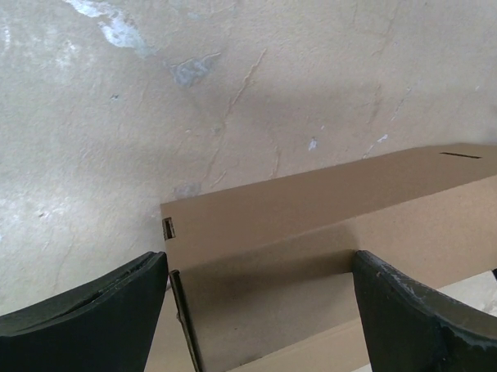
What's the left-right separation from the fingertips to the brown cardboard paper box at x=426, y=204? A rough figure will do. Right 7 centimeters
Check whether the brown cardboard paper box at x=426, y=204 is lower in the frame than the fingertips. No
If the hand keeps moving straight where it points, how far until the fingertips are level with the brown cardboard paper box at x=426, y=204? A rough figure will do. 2 centimeters
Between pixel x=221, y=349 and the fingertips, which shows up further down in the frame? Pixel x=221, y=349
